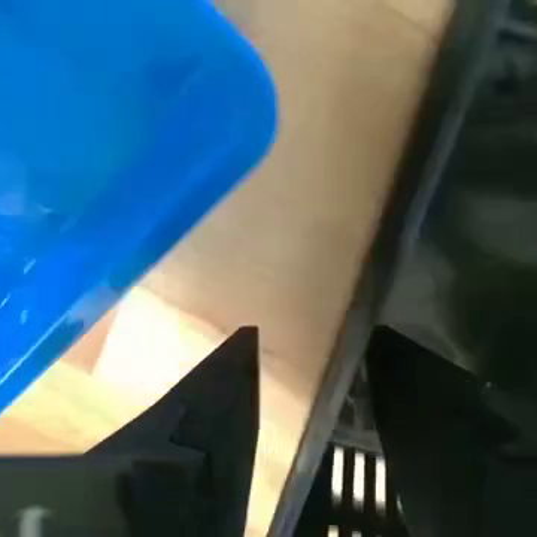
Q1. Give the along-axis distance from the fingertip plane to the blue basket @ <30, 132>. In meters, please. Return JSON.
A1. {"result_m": 0.033}

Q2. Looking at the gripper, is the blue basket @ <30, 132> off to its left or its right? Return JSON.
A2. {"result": "left"}

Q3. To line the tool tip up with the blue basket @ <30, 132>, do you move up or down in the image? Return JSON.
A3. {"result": "up"}

